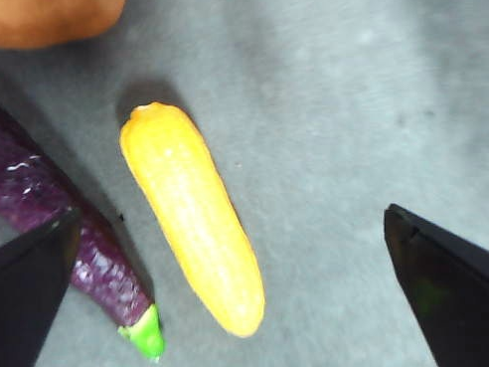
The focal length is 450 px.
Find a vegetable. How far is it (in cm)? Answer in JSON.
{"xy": [165, 153], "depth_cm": 22.7}
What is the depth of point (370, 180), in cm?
30.0
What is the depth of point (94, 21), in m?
0.23
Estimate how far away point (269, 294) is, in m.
0.28
